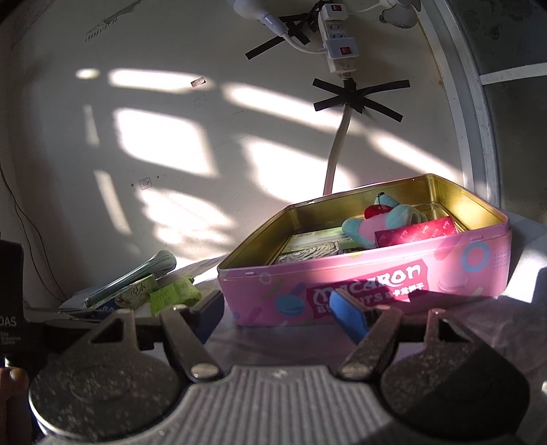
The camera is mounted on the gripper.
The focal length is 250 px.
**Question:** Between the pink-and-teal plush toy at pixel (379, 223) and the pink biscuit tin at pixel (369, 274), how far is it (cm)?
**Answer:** approximately 10.8 centimetres

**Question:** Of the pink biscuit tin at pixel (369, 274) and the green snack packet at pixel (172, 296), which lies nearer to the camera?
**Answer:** the pink biscuit tin

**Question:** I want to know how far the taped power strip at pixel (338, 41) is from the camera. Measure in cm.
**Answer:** approximately 37.5 centimetres

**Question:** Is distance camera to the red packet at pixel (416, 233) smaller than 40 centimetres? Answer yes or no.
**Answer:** yes

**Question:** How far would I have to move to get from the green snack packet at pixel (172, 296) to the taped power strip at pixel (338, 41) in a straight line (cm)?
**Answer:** approximately 54.0 centimetres

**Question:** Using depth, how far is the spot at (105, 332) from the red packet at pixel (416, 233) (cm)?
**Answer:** approximately 28.2 centimetres

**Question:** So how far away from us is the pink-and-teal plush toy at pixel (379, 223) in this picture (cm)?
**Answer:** approximately 29.0 centimetres

